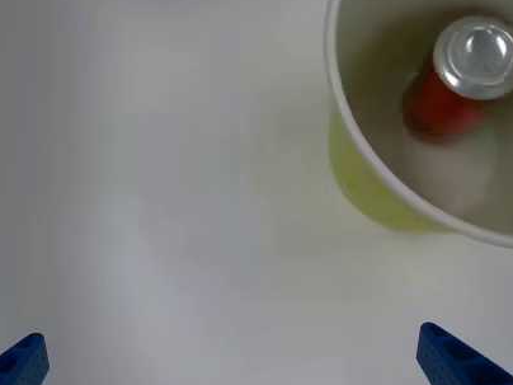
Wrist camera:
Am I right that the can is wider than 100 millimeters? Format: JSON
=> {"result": false}
